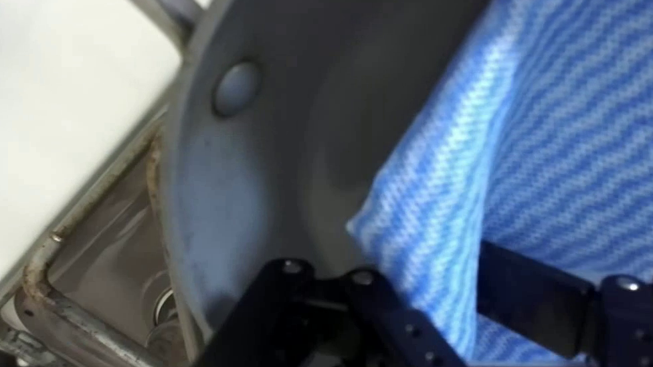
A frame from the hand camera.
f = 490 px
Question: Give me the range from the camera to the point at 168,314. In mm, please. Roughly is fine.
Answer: Somewhere near 277 millimetres.

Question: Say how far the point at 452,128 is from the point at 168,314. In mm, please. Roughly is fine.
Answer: approx 212 millimetres

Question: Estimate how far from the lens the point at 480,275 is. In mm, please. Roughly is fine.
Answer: The depth is 152 millimetres.

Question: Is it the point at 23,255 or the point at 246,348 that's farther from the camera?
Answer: The point at 23,255 is more distant.

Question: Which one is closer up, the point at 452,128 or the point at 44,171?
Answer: Closer: the point at 452,128

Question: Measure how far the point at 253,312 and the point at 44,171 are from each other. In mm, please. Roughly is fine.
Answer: That's roughly 167 millimetres.

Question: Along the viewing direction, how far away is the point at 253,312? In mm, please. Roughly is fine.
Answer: I'd estimate 108 millimetres.

